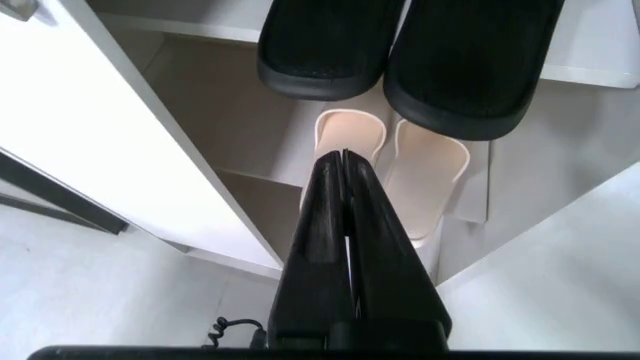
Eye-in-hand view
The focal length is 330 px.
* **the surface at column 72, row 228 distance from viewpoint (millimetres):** 822
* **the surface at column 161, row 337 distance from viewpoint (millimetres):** 682
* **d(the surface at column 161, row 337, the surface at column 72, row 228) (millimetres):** 387
